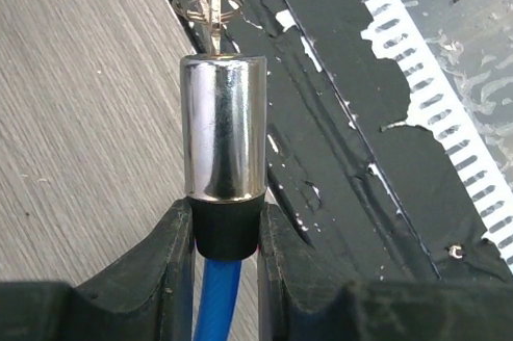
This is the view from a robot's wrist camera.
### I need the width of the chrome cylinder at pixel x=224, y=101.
0.023 m

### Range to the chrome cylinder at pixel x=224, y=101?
0.117 m

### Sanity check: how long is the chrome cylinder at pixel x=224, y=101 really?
0.040 m

